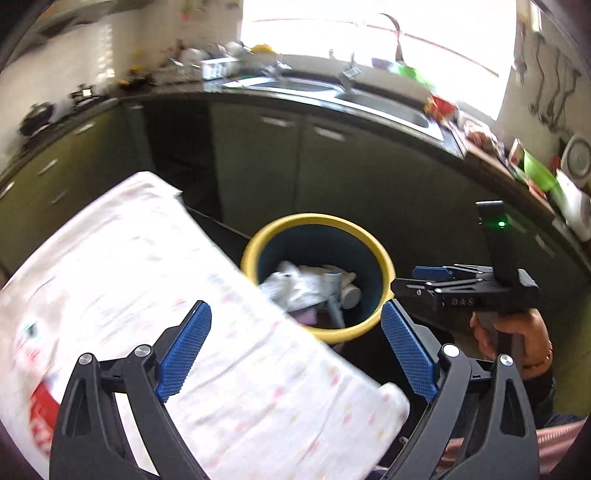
### If I drew a straight line from pixel (354, 349) to pixel (178, 172), how long would it be?
A) 187.0 centimeters
B) 124.2 centimeters
B) 124.2 centimeters

### What's the z-distance of pixel (354, 349) from the camera?
A) 127.6 centimeters
B) 86.0 centimeters
B) 86.0 centimeters

### How far is pixel (412, 86) from me, looking through this camera?
A) 160.6 centimeters
B) 35.1 centimeters
C) 75.1 centimeters
C) 75.1 centimeters

### How far away does pixel (400, 87) sit from the point where this was shot?
A) 78.1 centimeters
B) 48.0 centimeters
A) 78.1 centimeters

